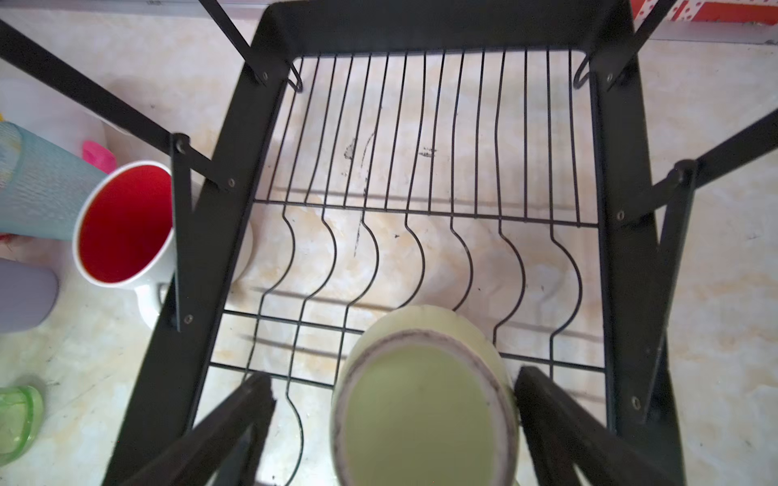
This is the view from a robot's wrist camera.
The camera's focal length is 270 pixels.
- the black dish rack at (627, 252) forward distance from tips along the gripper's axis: 8.6 cm
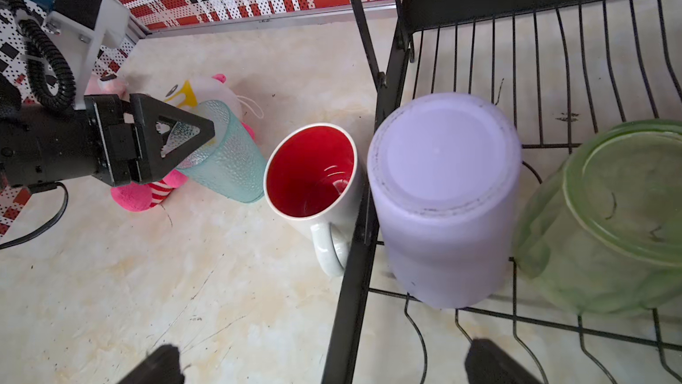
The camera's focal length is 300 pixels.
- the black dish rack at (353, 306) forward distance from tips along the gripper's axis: 9.3 cm
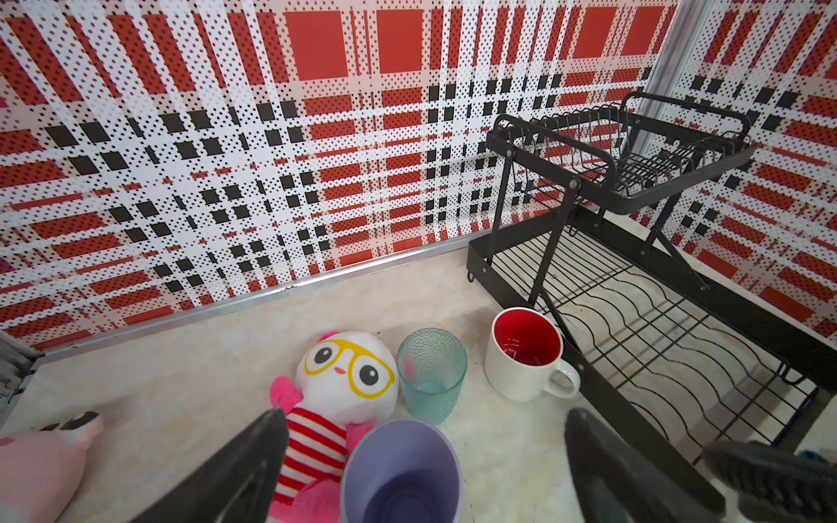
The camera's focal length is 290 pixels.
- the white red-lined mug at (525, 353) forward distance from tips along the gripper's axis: 25.1 cm
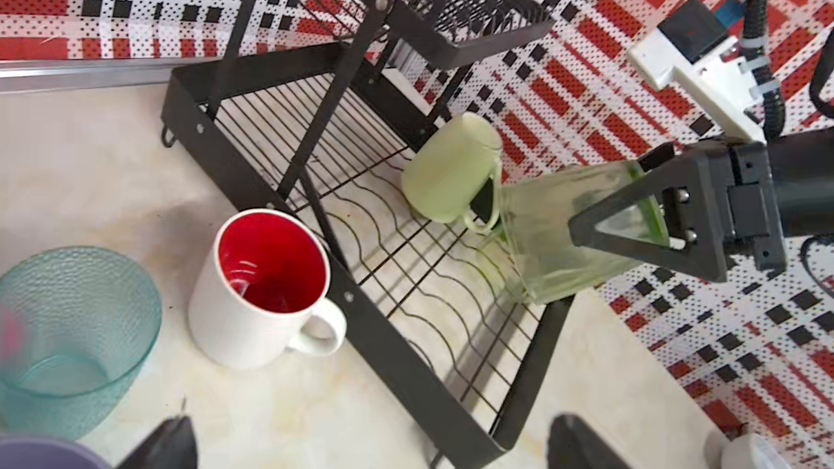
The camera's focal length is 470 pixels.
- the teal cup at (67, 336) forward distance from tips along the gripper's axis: 15.3 cm
